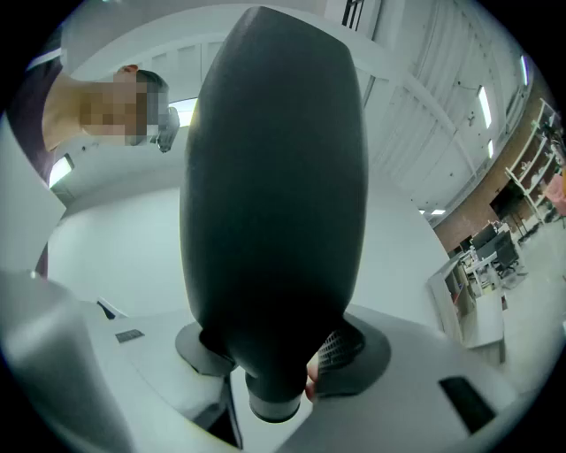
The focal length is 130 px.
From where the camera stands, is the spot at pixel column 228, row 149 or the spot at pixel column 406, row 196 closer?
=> the spot at pixel column 228, row 149
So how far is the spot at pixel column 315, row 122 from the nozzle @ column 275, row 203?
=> 4.3cm
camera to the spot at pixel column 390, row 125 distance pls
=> 109.7cm
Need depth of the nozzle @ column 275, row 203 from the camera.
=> 5.4cm
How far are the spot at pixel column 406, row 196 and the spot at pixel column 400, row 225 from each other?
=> 81.7cm
